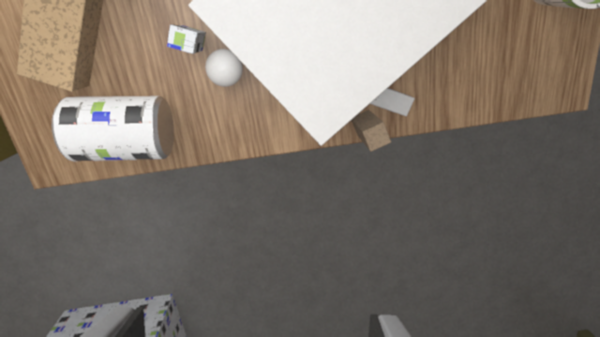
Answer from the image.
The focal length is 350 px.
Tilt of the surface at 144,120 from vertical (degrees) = 61 deg
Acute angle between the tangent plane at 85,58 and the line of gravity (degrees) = 0 deg
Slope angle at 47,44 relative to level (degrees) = 0 deg
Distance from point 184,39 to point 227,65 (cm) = 5.2 centimetres
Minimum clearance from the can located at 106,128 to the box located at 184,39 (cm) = 6.0 centimetres
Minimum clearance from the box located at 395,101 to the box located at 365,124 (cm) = 1.0 centimetres
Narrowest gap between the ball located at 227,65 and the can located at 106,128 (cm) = 5.8 centimetres
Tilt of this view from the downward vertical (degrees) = 22 deg
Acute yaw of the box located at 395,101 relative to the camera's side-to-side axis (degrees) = 19 deg
